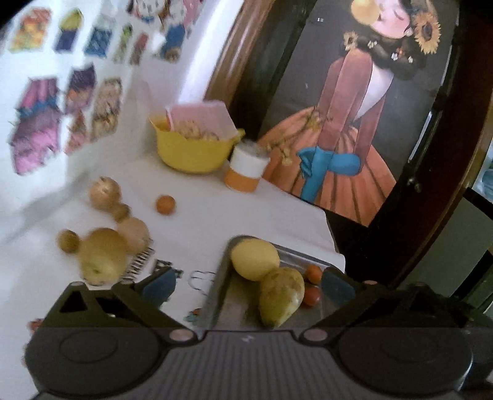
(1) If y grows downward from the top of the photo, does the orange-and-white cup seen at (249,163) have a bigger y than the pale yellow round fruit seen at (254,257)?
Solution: no
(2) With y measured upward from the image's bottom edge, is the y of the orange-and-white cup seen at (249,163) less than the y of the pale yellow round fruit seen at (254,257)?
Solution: no
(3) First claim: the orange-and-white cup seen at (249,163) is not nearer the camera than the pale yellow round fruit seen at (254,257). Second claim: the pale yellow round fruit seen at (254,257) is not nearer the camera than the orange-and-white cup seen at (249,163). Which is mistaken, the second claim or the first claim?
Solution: the second claim
